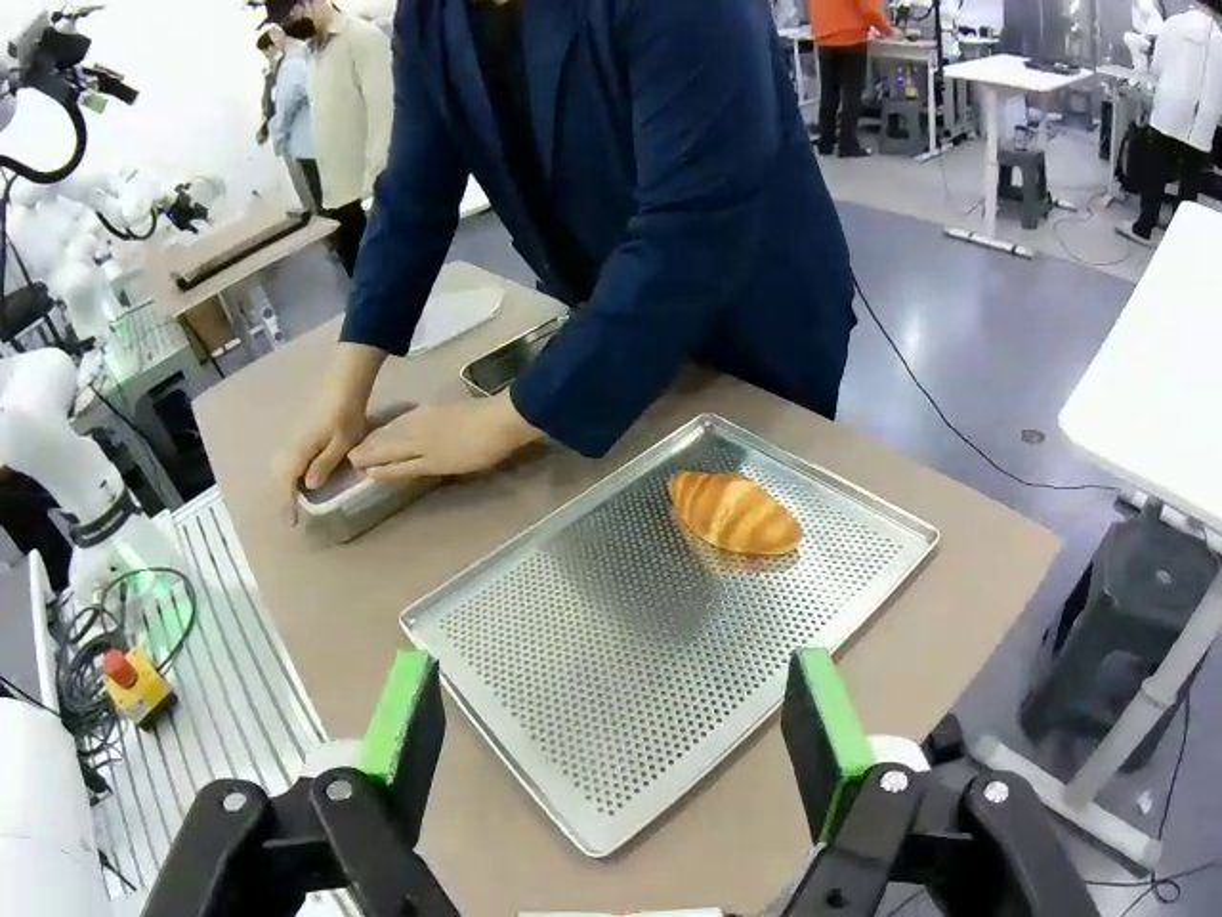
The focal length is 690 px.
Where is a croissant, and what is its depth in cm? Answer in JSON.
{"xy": [728, 511], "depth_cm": 60.6}
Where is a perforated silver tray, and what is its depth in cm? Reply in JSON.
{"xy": [608, 648], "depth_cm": 56.7}
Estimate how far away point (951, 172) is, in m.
3.819
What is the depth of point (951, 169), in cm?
388.7
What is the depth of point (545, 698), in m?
0.538
